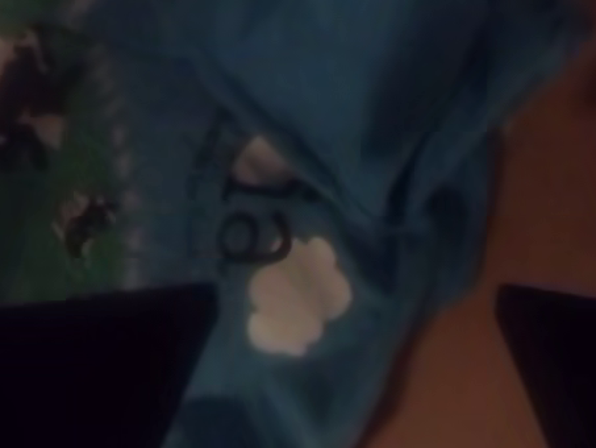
From the viewpoint of this shot, is the spot at pixel (x=472, y=281) under 8.5 cm away? True or false? false
How distant is the spot at pixel (x=279, y=427) from the spot at pixel (x=472, y=281)? 11.3 cm
How far would I have to move to get from the spot at pixel (x=319, y=140) to the spot at pixel (x=333, y=254) in a straight line? 5.0 cm
Tell me the distance from the viewpoint to the spot at pixel (x=333, y=254). 19.0 cm
Which is the more faraway one, the spot at pixel (x=5, y=287) or the spot at pixel (x=319, y=140)? the spot at pixel (x=5, y=287)
Can you measure the spot at pixel (x=417, y=131) to the spot at pixel (x=5, y=287)? 29.6 cm
Distance from camera to the spot at pixel (x=417, y=131): does it exceed 30 cm? True or false? false
At what distance from the camera does the spot at pixel (x=279, y=427) appear? 20.1 cm
